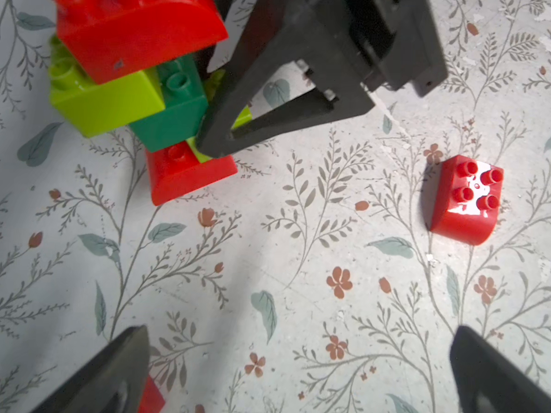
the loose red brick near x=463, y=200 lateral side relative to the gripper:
right
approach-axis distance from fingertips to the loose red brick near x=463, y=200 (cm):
10.0
